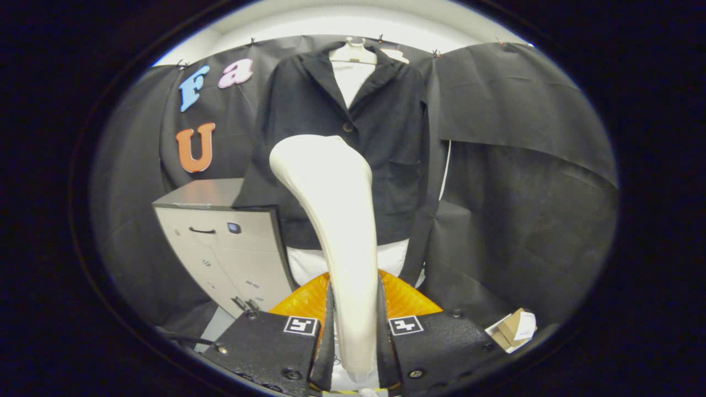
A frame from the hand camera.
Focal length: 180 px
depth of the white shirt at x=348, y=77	274 millimetres.
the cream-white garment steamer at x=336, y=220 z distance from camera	117 millimetres.
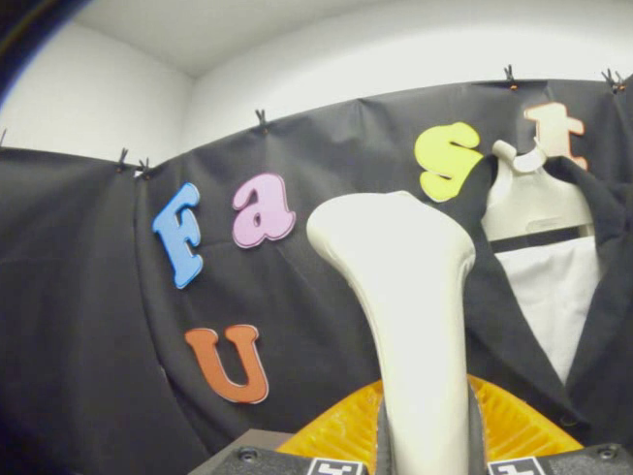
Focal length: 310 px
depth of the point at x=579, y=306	227 millimetres.
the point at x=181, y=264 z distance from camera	989 millimetres.
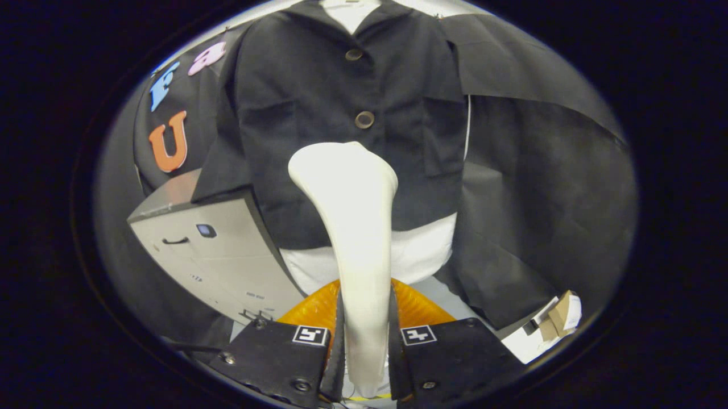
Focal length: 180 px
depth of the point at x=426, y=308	91 millimetres.
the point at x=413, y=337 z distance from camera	61 millimetres.
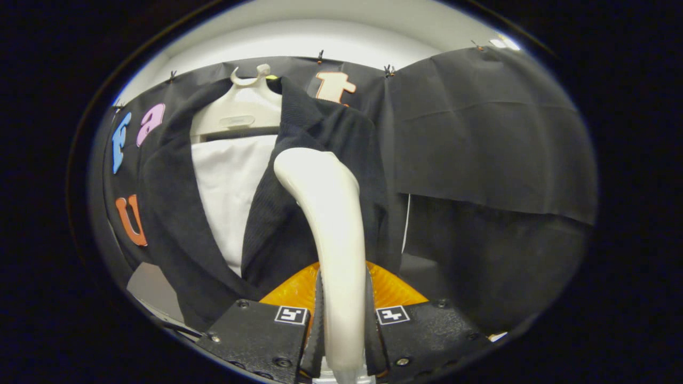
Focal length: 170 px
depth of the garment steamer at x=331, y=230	112 millimetres.
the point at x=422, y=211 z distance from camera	758 millimetres.
